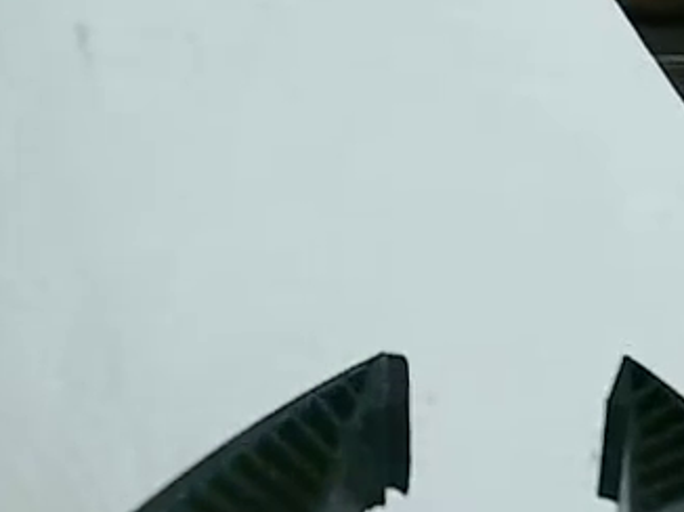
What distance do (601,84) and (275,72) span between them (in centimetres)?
20.0

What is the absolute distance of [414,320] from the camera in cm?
41.5

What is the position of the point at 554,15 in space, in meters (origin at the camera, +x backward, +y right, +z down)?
(-0.579, 0.133, -0.151)

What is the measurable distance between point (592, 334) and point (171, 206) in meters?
0.200

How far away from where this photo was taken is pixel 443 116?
49.7cm

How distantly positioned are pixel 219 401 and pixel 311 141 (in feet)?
0.483

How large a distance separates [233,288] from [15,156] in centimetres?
10.5

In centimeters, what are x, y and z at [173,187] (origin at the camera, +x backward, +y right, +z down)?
(-42.3, -7.2, -3.0)

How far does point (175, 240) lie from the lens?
407 mm

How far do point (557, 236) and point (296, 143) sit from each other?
0.137m

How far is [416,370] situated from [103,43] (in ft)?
0.703

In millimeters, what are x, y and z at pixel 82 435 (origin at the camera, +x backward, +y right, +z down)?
(-349, -90, 63)

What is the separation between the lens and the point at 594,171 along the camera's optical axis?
50.4 centimetres

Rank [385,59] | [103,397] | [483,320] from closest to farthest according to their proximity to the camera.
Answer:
[103,397] → [483,320] → [385,59]

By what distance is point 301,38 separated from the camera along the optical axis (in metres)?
0.501

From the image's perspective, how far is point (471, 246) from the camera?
44.8 centimetres

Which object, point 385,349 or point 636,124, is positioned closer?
point 385,349

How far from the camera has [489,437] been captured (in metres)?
0.390

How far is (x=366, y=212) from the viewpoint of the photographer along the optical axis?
1.456ft

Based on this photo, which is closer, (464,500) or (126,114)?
(464,500)

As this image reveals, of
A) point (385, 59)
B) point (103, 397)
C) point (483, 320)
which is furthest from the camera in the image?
point (385, 59)

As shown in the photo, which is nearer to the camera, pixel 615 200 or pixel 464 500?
pixel 464 500

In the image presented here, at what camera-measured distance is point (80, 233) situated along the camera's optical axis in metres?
0.397
